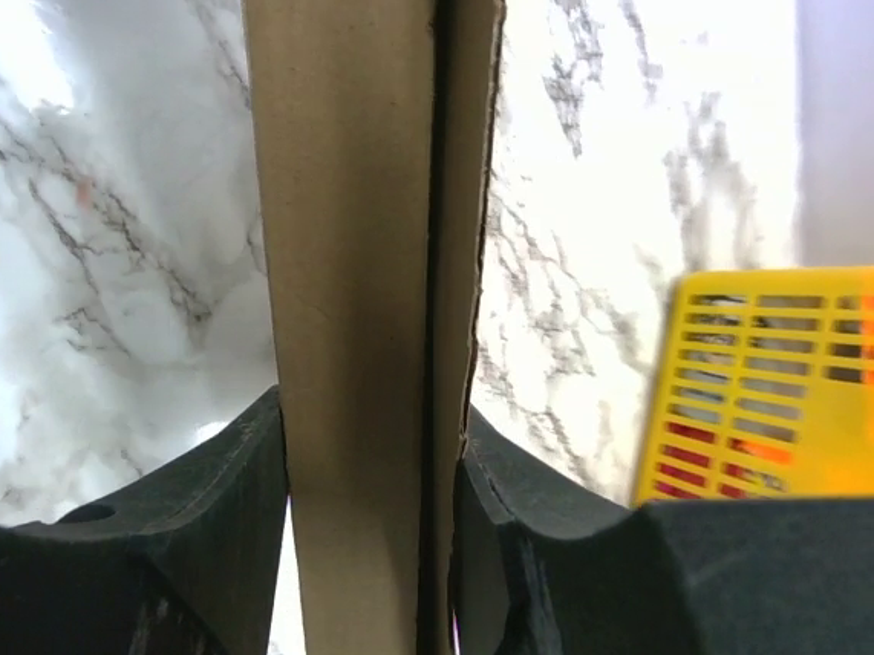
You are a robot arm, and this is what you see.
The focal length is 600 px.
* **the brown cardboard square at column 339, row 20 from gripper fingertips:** 9 centimeters
